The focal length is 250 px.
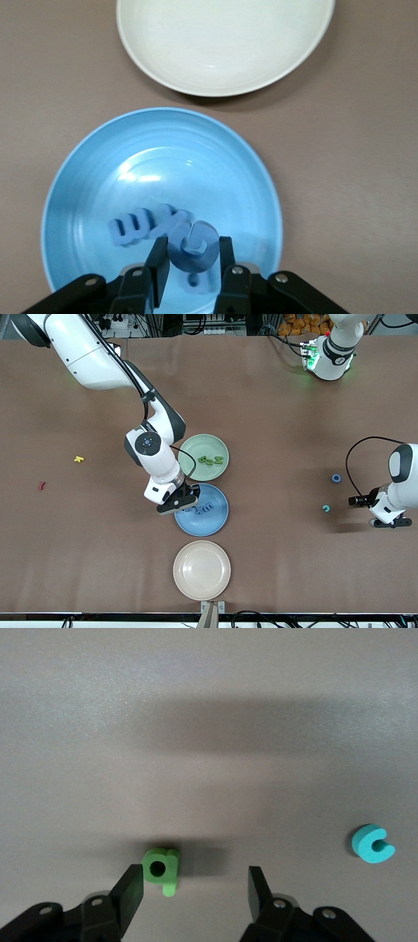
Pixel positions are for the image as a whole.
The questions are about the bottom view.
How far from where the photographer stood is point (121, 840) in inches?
6.71

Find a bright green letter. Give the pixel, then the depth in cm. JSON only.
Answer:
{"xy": [160, 867], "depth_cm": 17.5}

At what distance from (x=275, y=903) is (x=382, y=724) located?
12.7 centimetres

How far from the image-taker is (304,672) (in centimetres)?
14.7

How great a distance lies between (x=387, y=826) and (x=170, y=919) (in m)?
0.170

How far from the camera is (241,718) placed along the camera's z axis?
5.99 inches

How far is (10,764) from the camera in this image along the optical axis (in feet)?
0.507

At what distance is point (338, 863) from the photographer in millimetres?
181

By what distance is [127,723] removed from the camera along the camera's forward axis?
151mm

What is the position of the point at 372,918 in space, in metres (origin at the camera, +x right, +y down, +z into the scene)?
(0.125, 0.101, 0.195)

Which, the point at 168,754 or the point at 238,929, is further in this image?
the point at 238,929

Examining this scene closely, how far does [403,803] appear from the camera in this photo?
170mm

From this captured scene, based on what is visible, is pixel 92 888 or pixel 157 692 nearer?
pixel 157 692

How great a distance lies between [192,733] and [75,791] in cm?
8.4

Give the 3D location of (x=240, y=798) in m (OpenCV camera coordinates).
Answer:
(0.019, 0.007, 0.165)

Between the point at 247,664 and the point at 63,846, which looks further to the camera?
the point at 63,846

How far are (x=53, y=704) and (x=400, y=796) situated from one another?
227mm

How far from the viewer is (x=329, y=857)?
0.179 metres
